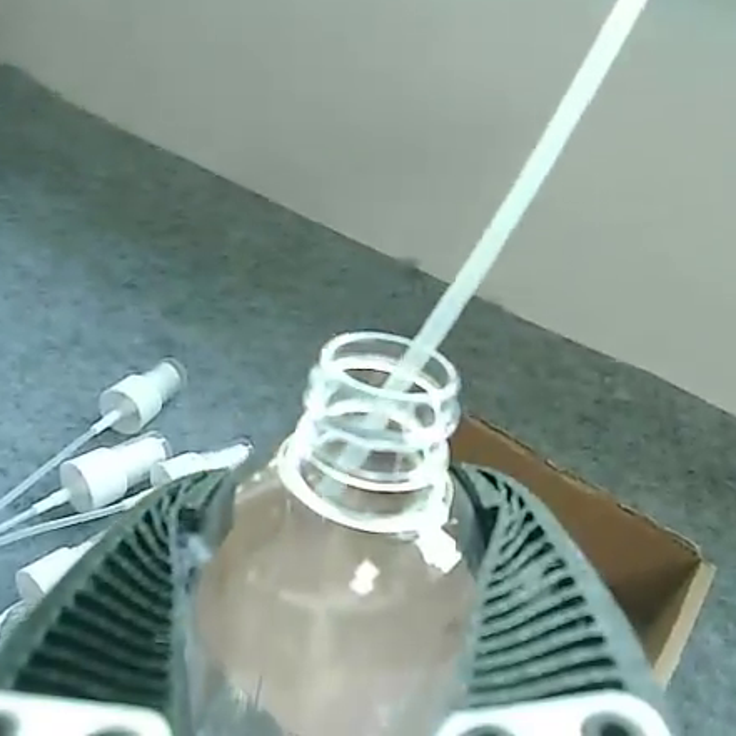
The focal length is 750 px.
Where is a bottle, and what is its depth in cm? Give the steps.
Position in the image: (332, 601)
Edge pixels: (227, 534), (464, 534)
Apparent span = 464 - 227 = 237 px
Actual span: about 3.2 cm
Depth = focal length * actual span / apparent span = 750 * 3.2 / 237 = 10.1 cm
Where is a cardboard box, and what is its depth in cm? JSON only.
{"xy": [658, 576], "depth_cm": 29.4}
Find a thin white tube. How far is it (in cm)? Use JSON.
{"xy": [112, 418], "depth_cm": 33.1}
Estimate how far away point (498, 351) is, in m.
0.444
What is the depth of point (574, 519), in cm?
31.2
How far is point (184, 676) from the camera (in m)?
0.083
